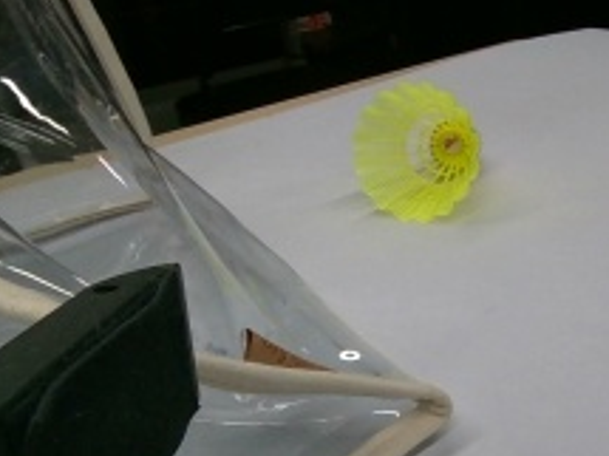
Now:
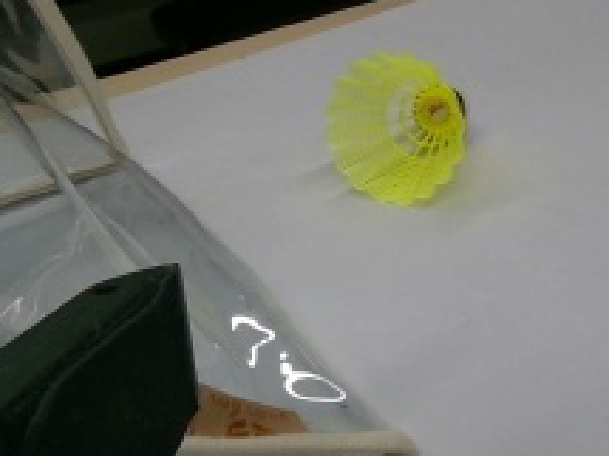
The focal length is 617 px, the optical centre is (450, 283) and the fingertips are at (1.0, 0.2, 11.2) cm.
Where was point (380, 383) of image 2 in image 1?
[412, 359]
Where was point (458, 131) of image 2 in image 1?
[472, 159]
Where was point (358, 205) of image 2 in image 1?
[381, 223]
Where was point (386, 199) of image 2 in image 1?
[408, 217]
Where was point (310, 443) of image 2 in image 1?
[352, 379]
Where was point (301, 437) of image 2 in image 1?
[345, 374]
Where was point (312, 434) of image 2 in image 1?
[355, 373]
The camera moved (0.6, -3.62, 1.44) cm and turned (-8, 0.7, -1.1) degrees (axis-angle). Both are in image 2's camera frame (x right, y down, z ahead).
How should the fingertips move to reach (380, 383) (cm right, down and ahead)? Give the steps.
In image 1: (412, 359)
Lens distortion: small
Without the rotation = (412, 359) rotated by (8, -0.7, 1.1) degrees = (404, 272)
Disparity in y = 272 - 383 = -111 px
Pixels from centre = 272 - 283 = -11 px
Depth = (focal length * move down - pixels from centre * move ahead) / disparity = (617 * (-3.62) - (-11) * 1.44) / (-111) = (-2233.54 - (-15.84)) / (-111) = -2217.7 / (-111) = 20.0 cm
Right of the camera = (x - centre x) * depth / focal length = (380 - 450) * 20.0 / 617 = -2.3 cm
Down from the camera = (y - centre y) * depth / focal length = (383 - 283) * 20.0 / 617 = 3.2 cm
Offset = (right, down, depth) - fingertips = (-2.3, 3.2, 20.0) - (1.0, 0.2, 11.2) = (-3.3, 3.0, 8.8) cm
If I closed now, would that point be between the fingertips? no
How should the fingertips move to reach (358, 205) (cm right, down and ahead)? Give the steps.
In image 1: (381, 223)
Lens distortion: small
Without the rotation = (381, 223) rotated by (8, -0.7, 1.1) degrees = (374, 133)
Disparity in y = 133 - 205 = -72 px
Pixels from centre = 133 - 283 = -150 px
Depth = (focal length * move down - pixels from centre * move ahead) / disparity = (617 * (-3.62) - (-150) * 1.44) / (-72) = (-2233.54 - (-216)) / (-72) = -2017.54 / (-72) = 28.0 cm
Right of the camera = (x - centre x) * depth / focal length = (358 - 450) * 28.0 / 617 = -4.2 cm
Down from the camera = (y - centre y) * depth / focal length = (205 - 283) * 28.0 / 617 = -3.5 cm
Offset = (right, down, depth) - fingertips = (-4.2, -3.5, 28.0) - (1.0, 0.2, 11.2) = (-5.2, -3.7, 16.8) cm
If I closed now, would that point be between the fingertips? no
